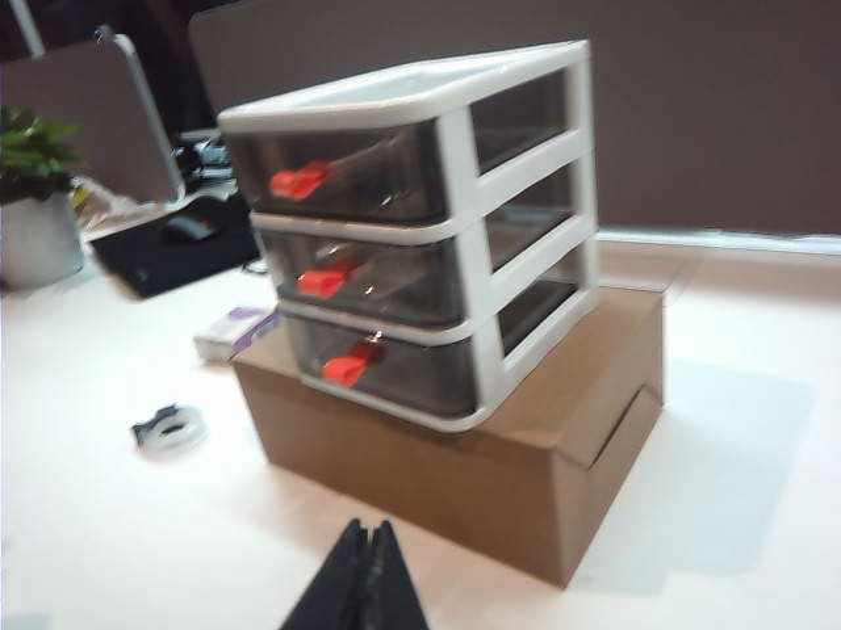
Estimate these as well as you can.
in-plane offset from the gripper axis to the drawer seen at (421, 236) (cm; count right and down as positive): (0.2, 2.2)
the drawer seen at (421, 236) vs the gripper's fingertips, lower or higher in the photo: higher
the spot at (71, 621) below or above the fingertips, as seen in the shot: below
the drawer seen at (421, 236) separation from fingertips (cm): 17.1
